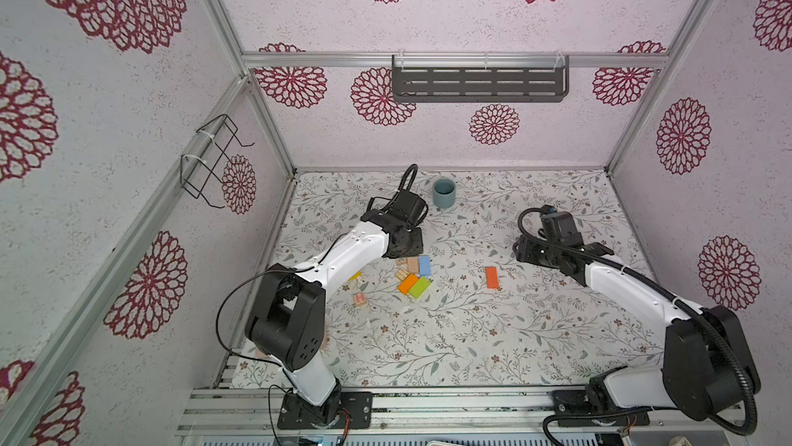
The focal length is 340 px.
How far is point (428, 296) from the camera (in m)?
0.93
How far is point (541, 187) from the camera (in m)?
1.19
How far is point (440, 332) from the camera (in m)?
0.87
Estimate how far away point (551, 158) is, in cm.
127.0
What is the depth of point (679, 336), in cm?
42.8
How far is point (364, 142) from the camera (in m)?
1.19
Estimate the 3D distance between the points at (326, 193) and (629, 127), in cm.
104.9
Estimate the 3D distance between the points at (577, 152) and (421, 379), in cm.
92.5
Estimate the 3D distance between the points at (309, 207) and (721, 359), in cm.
107.2
